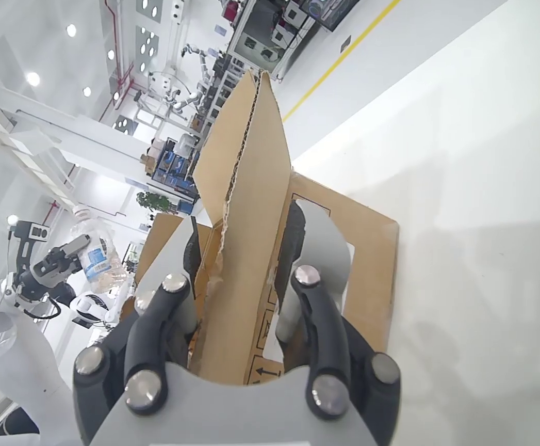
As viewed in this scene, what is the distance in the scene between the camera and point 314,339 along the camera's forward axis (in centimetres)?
7.0

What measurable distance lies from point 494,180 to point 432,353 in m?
0.168

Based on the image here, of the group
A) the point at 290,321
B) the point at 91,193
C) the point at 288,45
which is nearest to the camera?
the point at 290,321

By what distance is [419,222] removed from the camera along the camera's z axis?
0.289 metres

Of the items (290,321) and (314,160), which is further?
(314,160)

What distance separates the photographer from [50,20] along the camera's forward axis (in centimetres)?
441.6

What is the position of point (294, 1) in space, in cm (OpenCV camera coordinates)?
(28.9, -256.9, 276.2)

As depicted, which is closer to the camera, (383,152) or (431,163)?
(431,163)

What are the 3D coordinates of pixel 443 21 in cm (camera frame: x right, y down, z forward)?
(89.6, -102.7, 123.9)

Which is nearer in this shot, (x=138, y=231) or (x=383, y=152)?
(x=383, y=152)

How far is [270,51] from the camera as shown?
133.19 inches

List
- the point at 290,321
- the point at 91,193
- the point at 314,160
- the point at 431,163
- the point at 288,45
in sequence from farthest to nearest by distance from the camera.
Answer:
1. the point at 91,193
2. the point at 288,45
3. the point at 314,160
4. the point at 431,163
5. the point at 290,321

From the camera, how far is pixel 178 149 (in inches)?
229.56

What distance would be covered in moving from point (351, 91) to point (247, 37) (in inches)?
92.48

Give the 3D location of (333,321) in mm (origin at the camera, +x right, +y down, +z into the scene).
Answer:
(18, 29, 74)

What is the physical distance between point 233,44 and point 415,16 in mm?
2625

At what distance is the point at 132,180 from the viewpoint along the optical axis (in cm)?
619.8

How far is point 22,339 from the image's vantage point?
385mm

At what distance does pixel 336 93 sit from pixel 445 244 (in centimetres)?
209.3

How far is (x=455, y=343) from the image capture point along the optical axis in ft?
0.708

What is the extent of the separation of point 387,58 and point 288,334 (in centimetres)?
197.7

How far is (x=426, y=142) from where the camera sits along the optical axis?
0.317m

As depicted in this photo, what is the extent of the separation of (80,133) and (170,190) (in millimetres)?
2533
